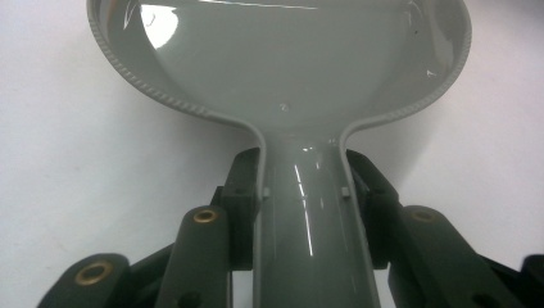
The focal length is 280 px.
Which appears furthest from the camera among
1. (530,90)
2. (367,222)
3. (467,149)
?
(530,90)

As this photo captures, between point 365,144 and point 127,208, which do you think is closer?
point 127,208

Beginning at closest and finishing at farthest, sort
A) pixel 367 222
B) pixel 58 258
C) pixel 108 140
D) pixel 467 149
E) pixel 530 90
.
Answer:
pixel 367 222 < pixel 58 258 < pixel 108 140 < pixel 467 149 < pixel 530 90

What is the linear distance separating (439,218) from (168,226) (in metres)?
0.129

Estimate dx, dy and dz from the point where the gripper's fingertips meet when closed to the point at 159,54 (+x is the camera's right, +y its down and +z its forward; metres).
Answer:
(-0.059, -0.051, 0.009)

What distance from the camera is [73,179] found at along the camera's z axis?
153 mm

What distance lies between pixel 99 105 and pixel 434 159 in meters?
0.218

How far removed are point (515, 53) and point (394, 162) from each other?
0.563 ft

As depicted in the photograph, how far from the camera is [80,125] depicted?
6.55 inches

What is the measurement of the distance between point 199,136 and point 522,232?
20.2 centimetres

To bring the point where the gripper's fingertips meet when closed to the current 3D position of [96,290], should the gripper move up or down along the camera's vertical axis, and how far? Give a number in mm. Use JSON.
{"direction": "down", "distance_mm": 18}

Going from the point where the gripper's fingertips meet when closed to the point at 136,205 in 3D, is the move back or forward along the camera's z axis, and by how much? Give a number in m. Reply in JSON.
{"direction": "forward", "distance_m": 0.038}

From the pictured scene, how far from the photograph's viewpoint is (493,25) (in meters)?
0.252

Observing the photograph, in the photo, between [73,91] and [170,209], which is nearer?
[170,209]

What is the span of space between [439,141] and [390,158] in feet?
0.133

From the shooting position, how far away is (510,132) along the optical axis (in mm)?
198

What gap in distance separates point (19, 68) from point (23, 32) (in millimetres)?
34

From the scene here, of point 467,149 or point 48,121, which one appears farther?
point 467,149

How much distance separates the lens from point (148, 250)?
142mm

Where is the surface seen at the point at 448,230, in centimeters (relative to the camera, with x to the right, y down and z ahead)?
(4.0, 1.7, 6.2)

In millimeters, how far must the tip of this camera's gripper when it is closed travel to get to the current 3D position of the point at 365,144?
86

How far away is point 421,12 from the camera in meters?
0.143

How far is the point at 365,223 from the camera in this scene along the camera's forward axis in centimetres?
7.5

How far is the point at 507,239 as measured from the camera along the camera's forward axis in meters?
0.160

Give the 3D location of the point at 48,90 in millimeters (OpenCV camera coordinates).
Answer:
(-141, -40, 174)

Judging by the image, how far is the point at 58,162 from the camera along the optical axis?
0.156 m

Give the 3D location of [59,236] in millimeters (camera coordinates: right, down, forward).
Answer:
(-108, 42, 141)
